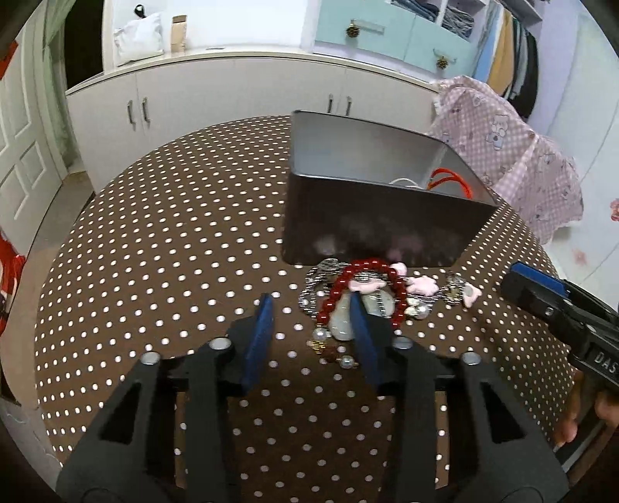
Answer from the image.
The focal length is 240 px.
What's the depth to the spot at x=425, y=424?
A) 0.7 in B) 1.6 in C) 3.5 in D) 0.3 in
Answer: B
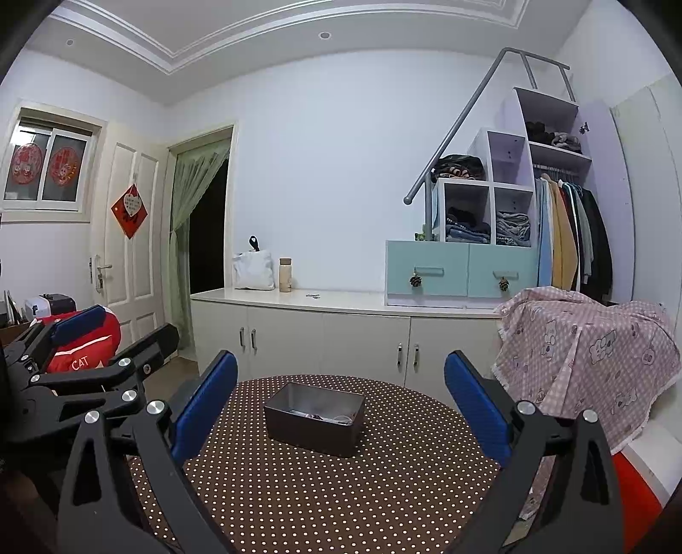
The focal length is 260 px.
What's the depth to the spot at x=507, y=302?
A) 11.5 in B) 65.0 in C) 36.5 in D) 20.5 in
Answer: C
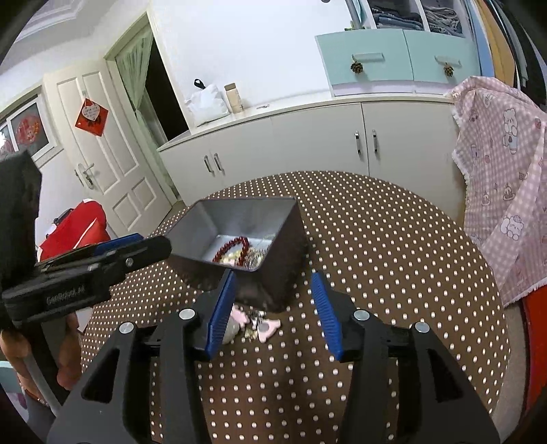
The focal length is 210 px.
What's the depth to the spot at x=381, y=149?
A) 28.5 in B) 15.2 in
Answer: A
